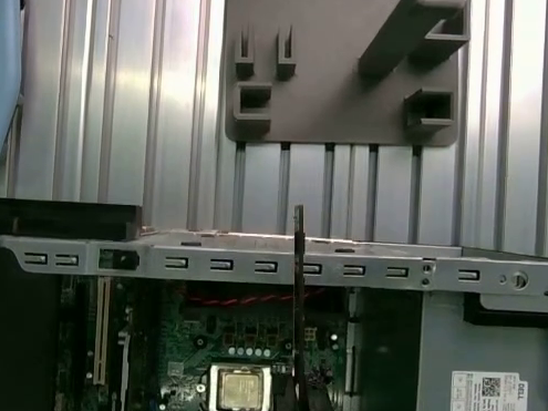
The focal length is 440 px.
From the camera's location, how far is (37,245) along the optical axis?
0.211 m

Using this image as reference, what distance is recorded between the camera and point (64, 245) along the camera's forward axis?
0.211m

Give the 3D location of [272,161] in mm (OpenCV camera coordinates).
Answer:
(-1, -39, 389)

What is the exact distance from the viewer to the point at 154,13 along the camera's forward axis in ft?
1.277

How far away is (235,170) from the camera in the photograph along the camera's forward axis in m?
0.388

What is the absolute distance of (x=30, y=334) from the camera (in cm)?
30.7

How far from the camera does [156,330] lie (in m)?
0.349

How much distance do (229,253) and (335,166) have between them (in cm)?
20.1

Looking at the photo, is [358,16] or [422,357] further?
[358,16]

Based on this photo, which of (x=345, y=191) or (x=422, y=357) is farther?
(x=345, y=191)

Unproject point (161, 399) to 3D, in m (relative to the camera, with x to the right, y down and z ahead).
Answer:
(-0.095, 0.163, 0.364)

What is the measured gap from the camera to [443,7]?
253 mm

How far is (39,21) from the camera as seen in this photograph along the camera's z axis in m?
0.384

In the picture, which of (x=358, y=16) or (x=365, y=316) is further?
(x=358, y=16)

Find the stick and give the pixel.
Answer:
(298,297)

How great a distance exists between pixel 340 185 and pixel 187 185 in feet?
0.442

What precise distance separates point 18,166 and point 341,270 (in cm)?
30.9

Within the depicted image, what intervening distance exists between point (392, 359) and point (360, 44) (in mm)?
265
